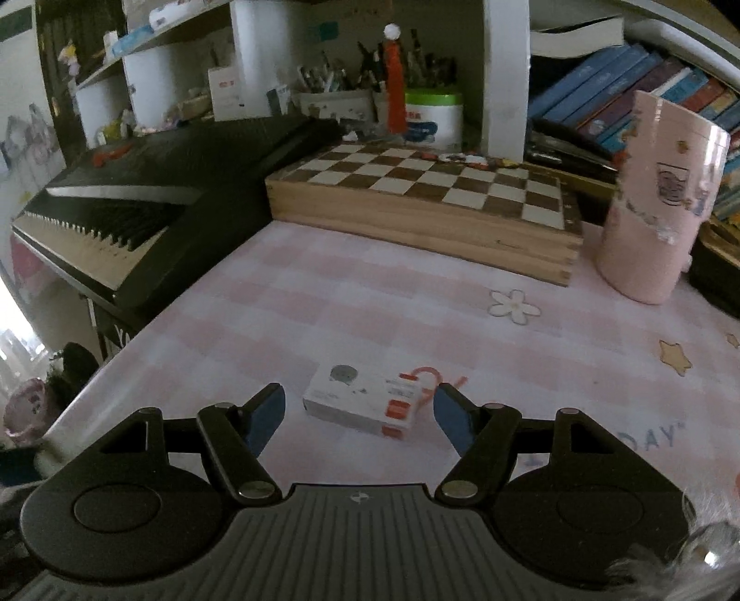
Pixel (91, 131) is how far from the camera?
76.2 centimetres
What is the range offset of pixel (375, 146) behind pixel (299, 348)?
15.6 centimetres
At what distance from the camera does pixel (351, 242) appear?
29.3 centimetres
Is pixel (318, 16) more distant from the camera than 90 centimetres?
No
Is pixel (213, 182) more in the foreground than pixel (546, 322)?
No
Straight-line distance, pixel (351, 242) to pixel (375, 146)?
15.0 centimetres
